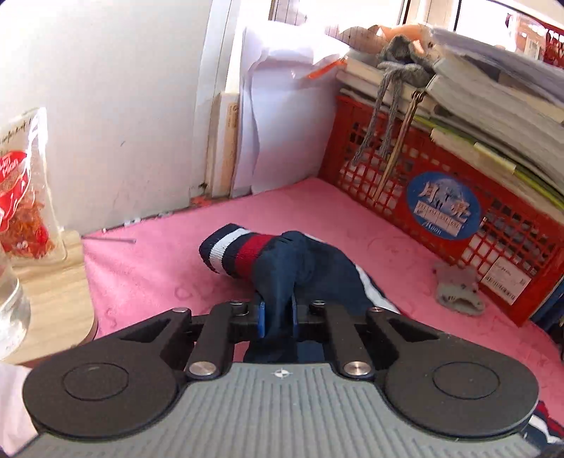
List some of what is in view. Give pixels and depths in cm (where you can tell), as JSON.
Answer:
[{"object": "red plastic crate", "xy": [441, 197], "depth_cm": 27.0}, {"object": "cuff", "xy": [231, 252], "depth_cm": 16.3}, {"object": "pink cloth", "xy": [159, 268], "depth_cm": 18.9}, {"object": "snack bag", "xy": [26, 190]}, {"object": "small grey clip", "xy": [458, 291], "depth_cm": 22.2}, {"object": "navy jacket", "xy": [300, 271]}]

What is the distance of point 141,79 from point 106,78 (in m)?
0.03

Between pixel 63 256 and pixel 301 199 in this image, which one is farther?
pixel 301 199

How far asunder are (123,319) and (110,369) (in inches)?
4.50

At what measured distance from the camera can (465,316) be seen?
20.7cm

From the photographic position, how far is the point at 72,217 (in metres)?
0.18

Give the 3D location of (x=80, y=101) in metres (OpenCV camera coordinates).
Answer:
(-0.152, -0.096, 0.137)

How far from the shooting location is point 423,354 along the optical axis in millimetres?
60

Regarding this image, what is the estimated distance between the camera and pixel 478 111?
0.18 meters

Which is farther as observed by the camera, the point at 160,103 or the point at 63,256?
the point at 160,103

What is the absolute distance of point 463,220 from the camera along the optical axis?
0.837 ft

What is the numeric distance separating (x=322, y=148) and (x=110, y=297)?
0.32 m

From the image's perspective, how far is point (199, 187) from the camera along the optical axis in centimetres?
27.9

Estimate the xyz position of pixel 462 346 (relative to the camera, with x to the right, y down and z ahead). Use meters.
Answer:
(0.054, 0.035, 0.060)

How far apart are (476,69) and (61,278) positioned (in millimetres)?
418

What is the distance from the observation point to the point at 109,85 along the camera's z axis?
0.15 m

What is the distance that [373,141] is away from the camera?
0.30 metres

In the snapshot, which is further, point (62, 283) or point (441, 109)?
point (441, 109)
